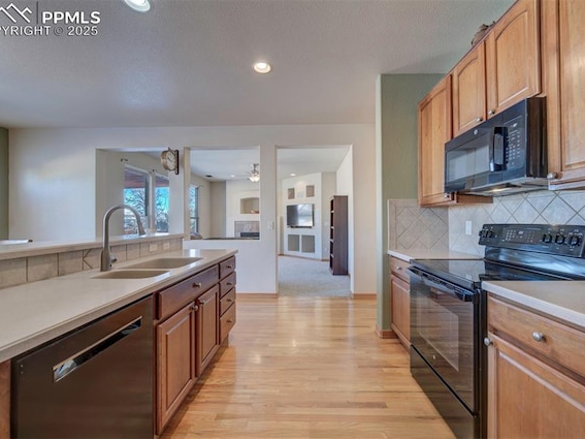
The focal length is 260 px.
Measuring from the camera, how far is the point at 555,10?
1149 millimetres

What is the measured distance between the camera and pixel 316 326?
9.56ft

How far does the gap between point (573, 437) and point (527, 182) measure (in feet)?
3.67

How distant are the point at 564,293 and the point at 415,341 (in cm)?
108

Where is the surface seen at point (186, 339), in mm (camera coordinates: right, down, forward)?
(-657, 745, 1646)

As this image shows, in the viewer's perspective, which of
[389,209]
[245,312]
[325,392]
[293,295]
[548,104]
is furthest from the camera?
[293,295]

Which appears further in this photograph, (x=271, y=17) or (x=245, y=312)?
(x=245, y=312)

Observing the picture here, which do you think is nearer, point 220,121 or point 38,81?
point 38,81

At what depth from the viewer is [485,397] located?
1.20 metres

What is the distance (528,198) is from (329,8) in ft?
6.18

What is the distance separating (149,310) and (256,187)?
7849 millimetres

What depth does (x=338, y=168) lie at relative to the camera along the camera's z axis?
7.07 m

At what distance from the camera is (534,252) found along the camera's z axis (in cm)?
149

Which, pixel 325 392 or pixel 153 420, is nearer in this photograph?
pixel 153 420

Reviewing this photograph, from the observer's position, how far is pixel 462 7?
1.82m

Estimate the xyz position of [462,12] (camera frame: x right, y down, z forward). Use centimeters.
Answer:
(125, -151, 186)

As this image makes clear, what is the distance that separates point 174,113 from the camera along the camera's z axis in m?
3.67

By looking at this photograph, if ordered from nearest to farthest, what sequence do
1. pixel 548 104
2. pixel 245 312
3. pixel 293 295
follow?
pixel 548 104
pixel 245 312
pixel 293 295

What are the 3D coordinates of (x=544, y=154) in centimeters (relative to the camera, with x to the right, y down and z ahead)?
(124, -32, 123)

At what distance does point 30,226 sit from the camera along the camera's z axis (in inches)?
171

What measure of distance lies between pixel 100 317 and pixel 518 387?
164 centimetres

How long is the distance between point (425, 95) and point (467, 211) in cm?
124

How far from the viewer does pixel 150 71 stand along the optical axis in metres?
2.67
